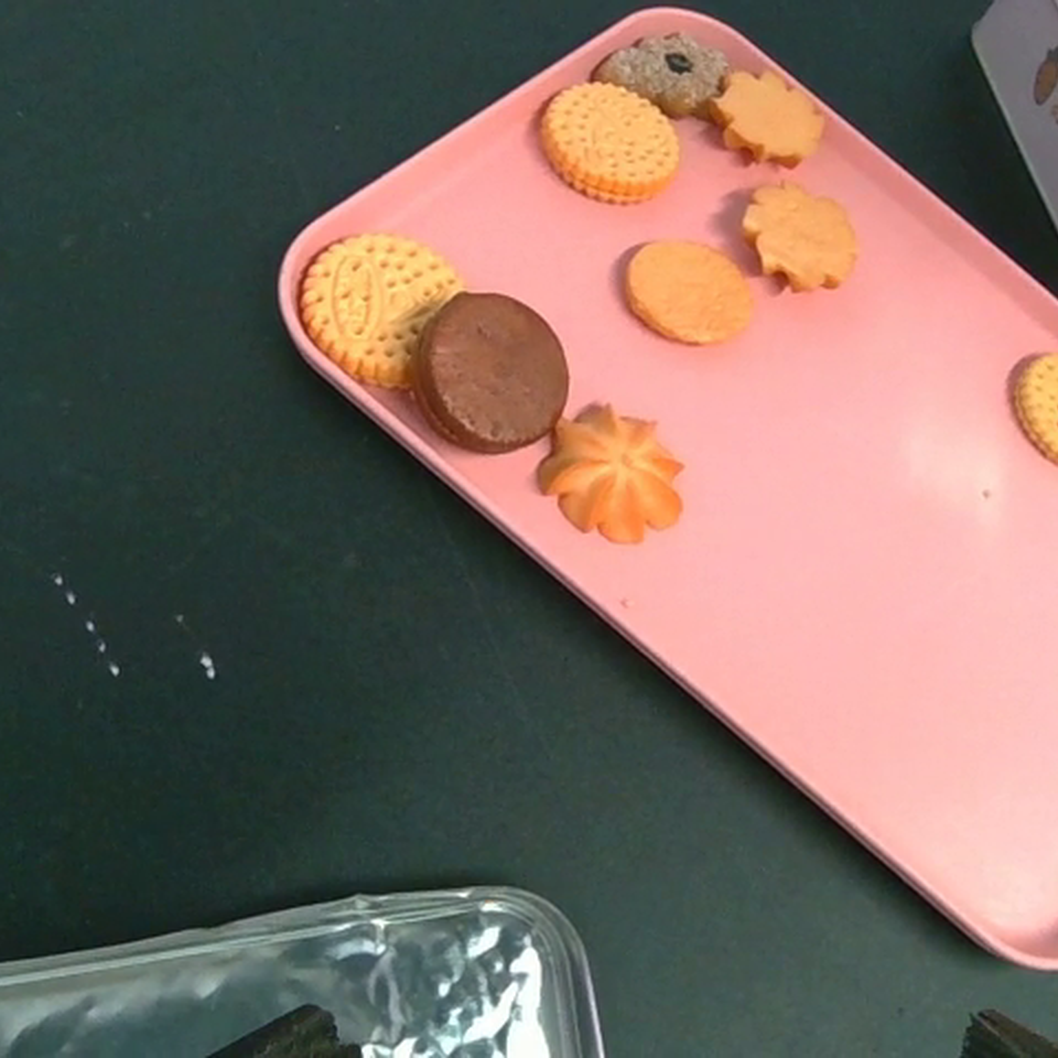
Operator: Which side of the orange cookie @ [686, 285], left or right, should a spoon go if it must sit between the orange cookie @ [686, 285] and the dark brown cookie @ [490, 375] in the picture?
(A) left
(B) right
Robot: A
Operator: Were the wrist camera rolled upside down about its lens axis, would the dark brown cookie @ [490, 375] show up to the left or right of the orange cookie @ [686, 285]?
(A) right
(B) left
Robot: A
